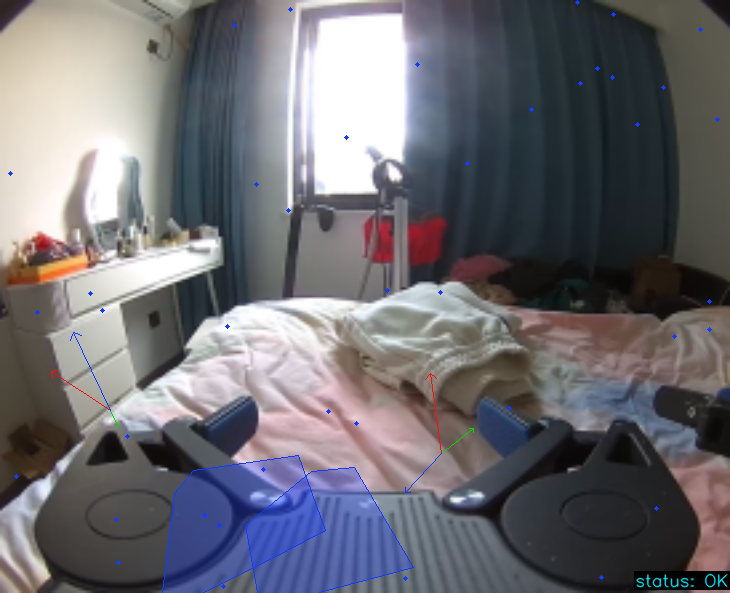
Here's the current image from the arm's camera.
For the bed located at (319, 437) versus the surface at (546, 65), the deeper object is the surface at (546, 65).
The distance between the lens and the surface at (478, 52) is 1.43 m.
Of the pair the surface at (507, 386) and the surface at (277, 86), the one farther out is the surface at (277, 86).
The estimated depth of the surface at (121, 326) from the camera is 1.06 m.
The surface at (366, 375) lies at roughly 0.54 m from the camera.
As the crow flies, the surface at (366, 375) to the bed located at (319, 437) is 0.18 m.
